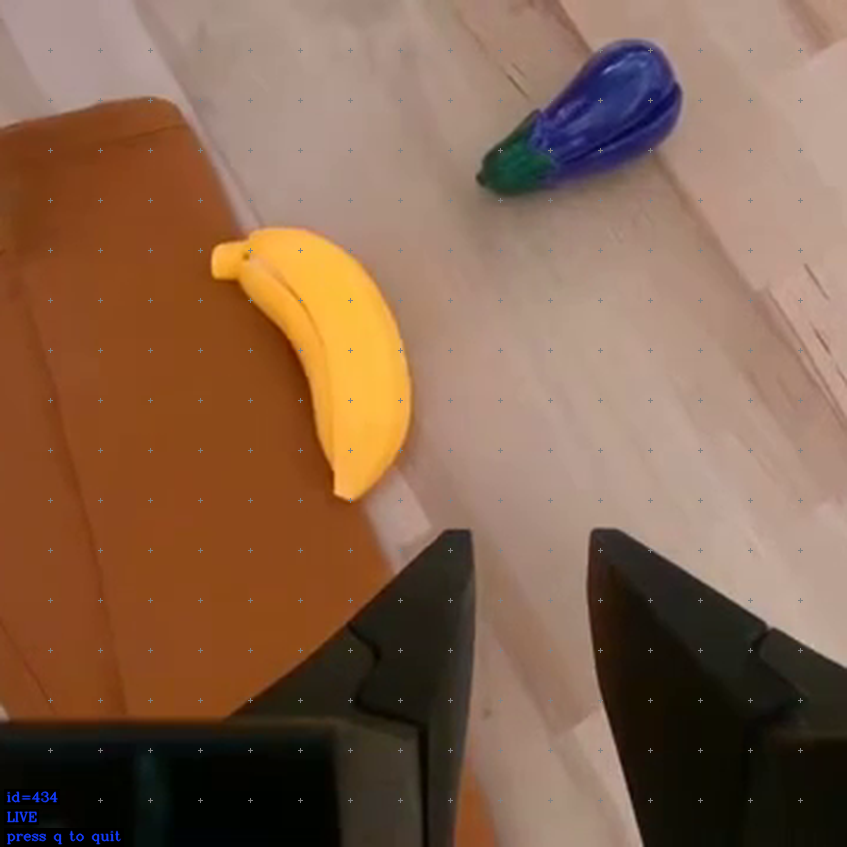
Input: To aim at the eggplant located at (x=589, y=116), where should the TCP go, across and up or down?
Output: 2.9 centimetres to the right / 6.4 centimetres up
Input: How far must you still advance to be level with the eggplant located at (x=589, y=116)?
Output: 17.8 centimetres
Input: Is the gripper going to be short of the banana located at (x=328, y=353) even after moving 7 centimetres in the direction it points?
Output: yes
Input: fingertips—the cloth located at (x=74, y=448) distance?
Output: 21.3 centimetres
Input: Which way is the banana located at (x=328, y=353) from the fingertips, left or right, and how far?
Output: 5.7 centimetres to the left
